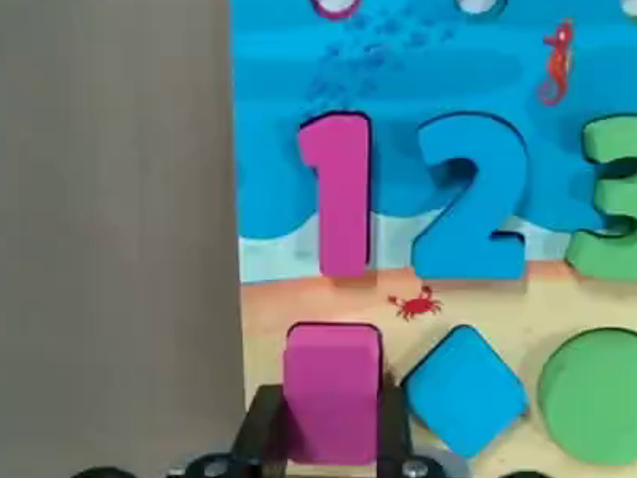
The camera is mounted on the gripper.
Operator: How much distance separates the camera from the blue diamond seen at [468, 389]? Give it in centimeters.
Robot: 15.4 cm.
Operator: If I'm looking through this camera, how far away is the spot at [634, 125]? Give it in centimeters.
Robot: 13.3 cm.
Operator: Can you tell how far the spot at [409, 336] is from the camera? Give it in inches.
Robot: 6.2 in.
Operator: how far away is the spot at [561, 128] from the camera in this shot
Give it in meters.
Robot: 0.140 m.
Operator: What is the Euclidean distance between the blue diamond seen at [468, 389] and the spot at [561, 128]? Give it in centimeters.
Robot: 6.8 cm.
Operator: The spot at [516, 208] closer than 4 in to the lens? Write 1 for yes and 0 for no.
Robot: 0
